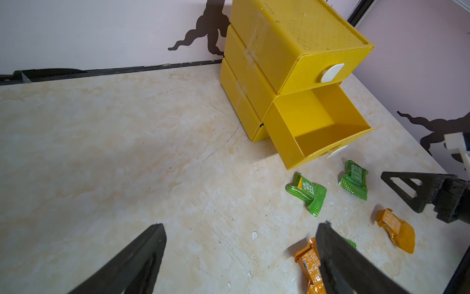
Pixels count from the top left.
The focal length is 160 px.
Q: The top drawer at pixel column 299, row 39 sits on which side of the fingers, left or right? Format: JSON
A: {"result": "right"}
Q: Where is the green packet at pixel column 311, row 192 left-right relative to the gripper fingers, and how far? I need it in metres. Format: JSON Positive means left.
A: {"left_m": -0.159}
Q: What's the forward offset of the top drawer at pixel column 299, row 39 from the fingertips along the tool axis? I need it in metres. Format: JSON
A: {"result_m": 0.211}
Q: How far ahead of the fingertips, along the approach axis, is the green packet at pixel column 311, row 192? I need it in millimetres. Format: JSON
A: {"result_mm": 205}
